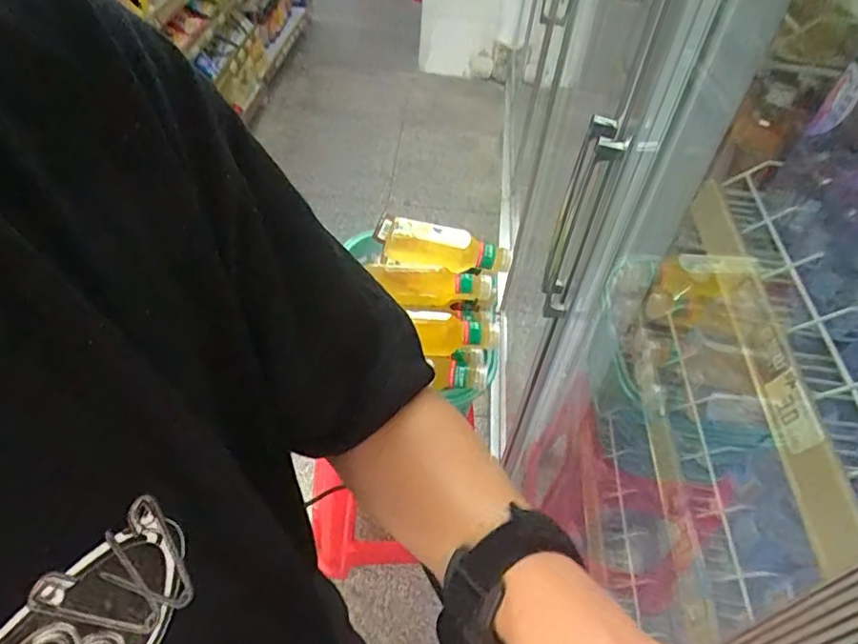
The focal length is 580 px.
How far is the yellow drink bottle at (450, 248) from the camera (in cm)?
93.1
